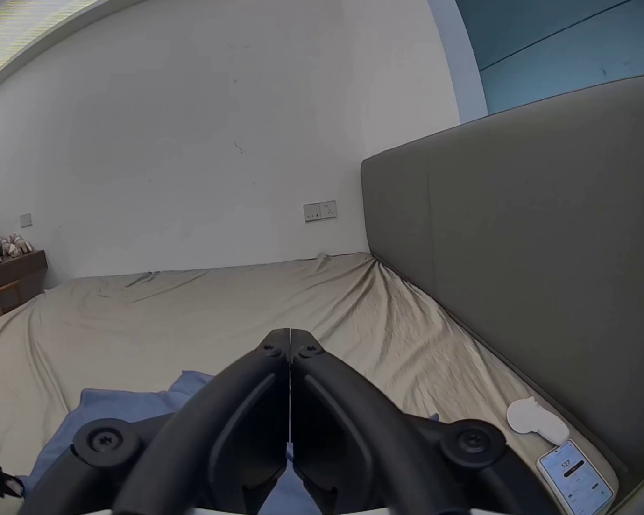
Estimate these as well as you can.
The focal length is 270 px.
(1) From where this photo was taken, how far away is the point at [63, 256]? Round it. Tell me briefly.
Solution: Estimated at 126 cm.
(2) Checking: how far is the point at [95, 298] from my camera right now? Round it. Tell me briefly.
Solution: Depth: 99 cm.
(3) Give me the depth of the point at [339, 151]. Round it. Tell me briefly.
Solution: Depth: 137 cm.
(4) If you measured from the camera, how much farther would the point at [270, 223] be than the point at [435, 130]? Round it. Answer in a sentence.
Solution: It's 71 cm deeper.
(5) Are the camera and the point at [312, 257] less than 100 cm apart? Reply YES or NO.
Solution: NO
(6) depth from camera for the point at [95, 137]
Round it. Answer in a sentence.
Solution: Its depth is about 111 cm.
(7) What is the distance between the point at [95, 137] and the point at [435, 130], measured point to point? Round it. Answer in a sentence.
Solution: It comes to 184 cm.
